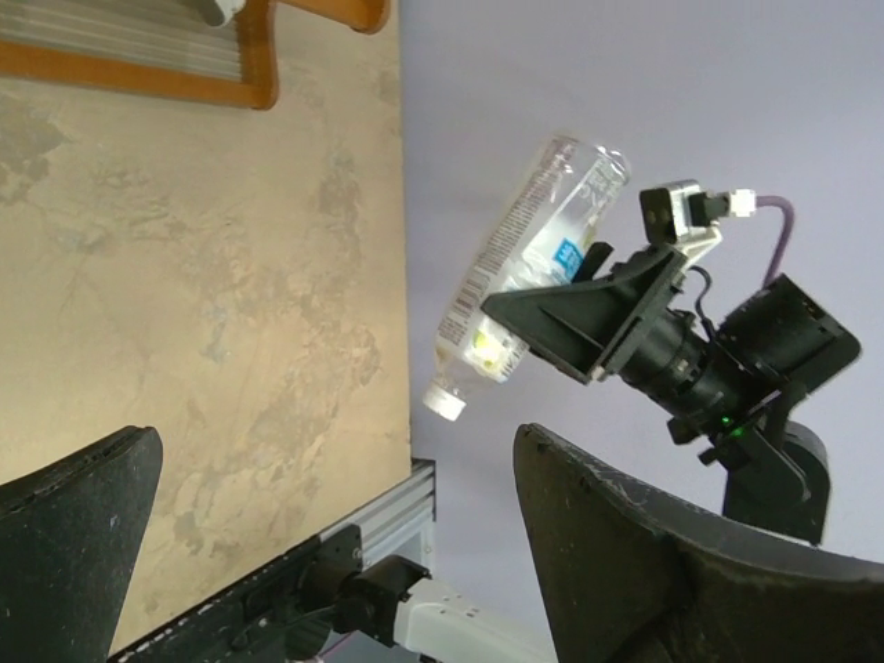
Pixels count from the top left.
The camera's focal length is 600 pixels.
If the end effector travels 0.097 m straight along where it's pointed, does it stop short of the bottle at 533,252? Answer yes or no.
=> yes
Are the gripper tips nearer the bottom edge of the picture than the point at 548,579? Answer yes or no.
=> no
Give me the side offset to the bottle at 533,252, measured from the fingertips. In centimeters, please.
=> right: 11.5 cm
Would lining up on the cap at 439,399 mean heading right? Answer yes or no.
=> yes
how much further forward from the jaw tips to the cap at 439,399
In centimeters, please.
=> 15.7 cm
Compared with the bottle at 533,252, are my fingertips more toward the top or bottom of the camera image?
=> bottom
